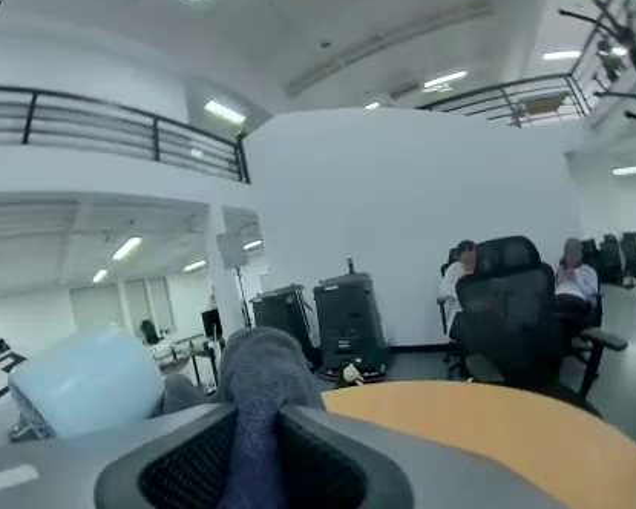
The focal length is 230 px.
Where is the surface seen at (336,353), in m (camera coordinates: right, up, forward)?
(0.200, -0.923, 2.081)

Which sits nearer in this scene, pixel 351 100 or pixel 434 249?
pixel 434 249

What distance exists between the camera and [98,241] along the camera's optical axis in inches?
100.45

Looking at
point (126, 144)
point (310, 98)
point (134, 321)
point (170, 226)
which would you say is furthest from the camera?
point (310, 98)

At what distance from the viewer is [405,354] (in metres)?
2.410

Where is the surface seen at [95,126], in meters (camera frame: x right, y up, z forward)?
(-2.249, 1.535, 1.673)

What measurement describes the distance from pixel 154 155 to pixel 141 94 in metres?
1.107

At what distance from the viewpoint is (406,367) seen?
2.121 m

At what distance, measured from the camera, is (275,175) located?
10.403 feet

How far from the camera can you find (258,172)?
330.5 cm

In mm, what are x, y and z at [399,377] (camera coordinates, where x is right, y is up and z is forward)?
(782, -1081, 1923)

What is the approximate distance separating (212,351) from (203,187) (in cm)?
193.1

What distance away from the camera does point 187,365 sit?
188.4cm

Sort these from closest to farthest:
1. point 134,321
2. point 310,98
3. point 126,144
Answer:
point 126,144 < point 134,321 < point 310,98

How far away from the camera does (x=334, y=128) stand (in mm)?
2778

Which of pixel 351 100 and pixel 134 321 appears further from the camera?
pixel 351 100

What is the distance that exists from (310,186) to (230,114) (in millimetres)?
3291

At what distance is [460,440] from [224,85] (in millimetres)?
5223

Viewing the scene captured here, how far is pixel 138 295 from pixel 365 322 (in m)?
5.064

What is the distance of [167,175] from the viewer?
2174 millimetres

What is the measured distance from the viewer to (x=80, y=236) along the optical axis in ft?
7.247

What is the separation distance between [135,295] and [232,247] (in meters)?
3.986

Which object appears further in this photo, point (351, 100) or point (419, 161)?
point (351, 100)
